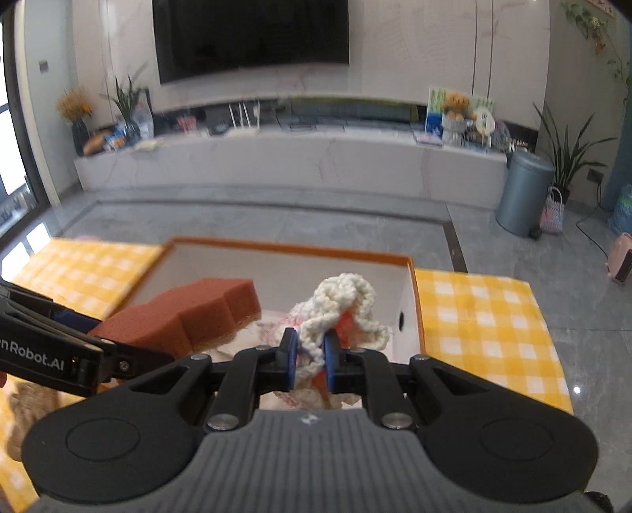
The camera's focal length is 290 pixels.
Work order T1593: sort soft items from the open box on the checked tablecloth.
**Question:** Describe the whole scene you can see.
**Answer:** Your gripper is over an open box on a yellow-and-white checked cloth, with a knitted white item between its jaws and another gripper holding a reddish-brown, wavy-edged block to the left. Behind the table is a room with a grey tiled floor and a long, low marble-look ledge holding plants and assorted small items. A dark screen hangs on the wall above the ledge, and a grey bin stands near its right end.

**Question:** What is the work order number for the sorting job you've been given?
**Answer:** The work order number is T1593.

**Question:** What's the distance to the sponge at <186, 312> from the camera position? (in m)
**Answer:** 0.17 metres.

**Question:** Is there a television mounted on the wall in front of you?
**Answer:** Yes, a dark television is mounted on the wall.

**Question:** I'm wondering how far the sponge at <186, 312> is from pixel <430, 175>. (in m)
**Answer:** 1.51 metres.

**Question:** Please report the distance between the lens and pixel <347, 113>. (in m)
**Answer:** 1.55 metres.

